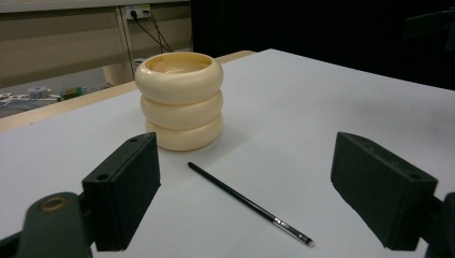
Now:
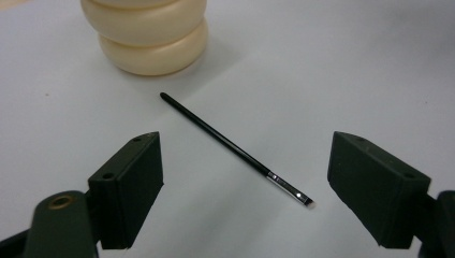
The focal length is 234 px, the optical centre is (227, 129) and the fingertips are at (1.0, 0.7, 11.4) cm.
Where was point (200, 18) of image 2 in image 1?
[218, 113]
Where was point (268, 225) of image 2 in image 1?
out of view
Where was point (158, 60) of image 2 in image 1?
[186, 139]
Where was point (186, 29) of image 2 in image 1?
[208, 119]
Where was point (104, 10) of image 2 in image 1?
[155, 104]
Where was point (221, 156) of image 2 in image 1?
[235, 207]
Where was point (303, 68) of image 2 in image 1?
[297, 145]
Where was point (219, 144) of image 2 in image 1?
[233, 198]
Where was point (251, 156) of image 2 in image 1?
[260, 207]
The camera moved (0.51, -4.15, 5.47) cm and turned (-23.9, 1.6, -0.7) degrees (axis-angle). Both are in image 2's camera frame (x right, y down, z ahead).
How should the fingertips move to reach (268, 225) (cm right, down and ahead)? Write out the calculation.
In image 1: out of view, so can't triangulate
Estimated depth ≈ 14.9 cm
Right of the camera = (x − centre x) × depth / focal length = (268 − 227) × 14.9 / 234 = 2.6 cm
Down from the camera = (y − centre y) × depth / focal length = (225 − 129) × 14.9 / 234 = 6.1 cm
From the fingertips = (right, down, depth) − fingertips = (2.6, 6.1, 14.9) − (1.0, 0.7, 11.4) = (1.6, 5.4, 3.5) cm
Would the fingertips close on that exact spot? no
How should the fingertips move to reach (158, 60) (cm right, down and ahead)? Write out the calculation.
In image 1: (186, 139)
Lens distortion: small
Corrected for the turn = (186, 139) rotated by (23.9, -1.6, 0.7) degrees = (176, 36)
Shift in y = 36 − 60 = -24 px
Pixels from centre = 36 − 129 = -93 px
Depth = (focal length × move down − pixels from centre × move ahead) / shift = (234 × (-4.15) − (-93) × 5.47) / (-24) = (-971.1 − (-508.71)) / (-24) = -462.39 / (-24) = 19.3 cm
Right of the camera = (x − centre x) × depth / focal length = (158 − 227) × 19.3 / 234 = -5.7 cm
Down from the camera = (y − centre y) × depth / focal length = (60 − 129) × 19.3 / 234 = -5.7 cm
From the fingertips = (right, down, depth) − fingertips = (-5.7, -5.7, 19.3) − (1.0, 0.7, 11.4) = (-6.7, -6.4, 7.9) cm
Would the fingertips close on that exact spot? no
